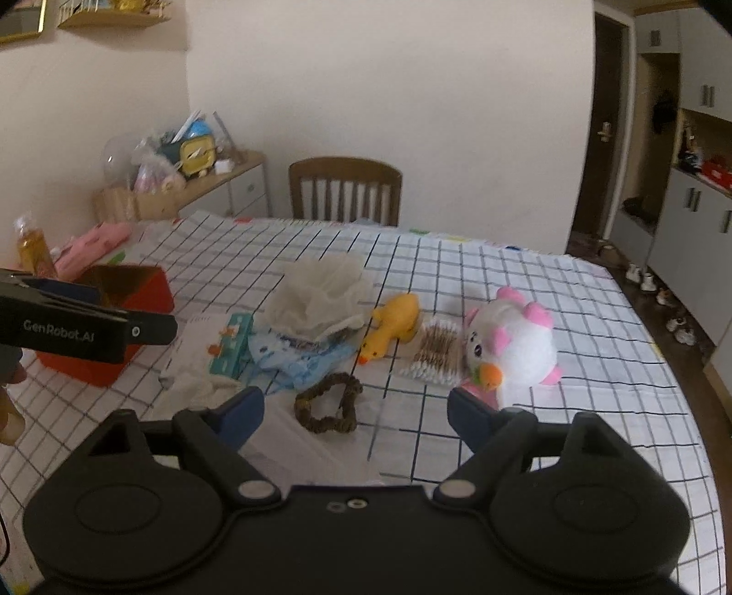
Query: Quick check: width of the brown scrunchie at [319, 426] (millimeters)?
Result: 54 millimeters
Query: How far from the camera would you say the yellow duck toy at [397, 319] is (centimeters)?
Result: 38.2 centimeters
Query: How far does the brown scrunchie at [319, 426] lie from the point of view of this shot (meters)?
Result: 0.274 meters
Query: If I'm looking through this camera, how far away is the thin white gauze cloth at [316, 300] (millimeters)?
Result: 378 millimeters
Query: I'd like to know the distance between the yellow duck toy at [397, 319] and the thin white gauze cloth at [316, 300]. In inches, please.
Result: 3.7 inches
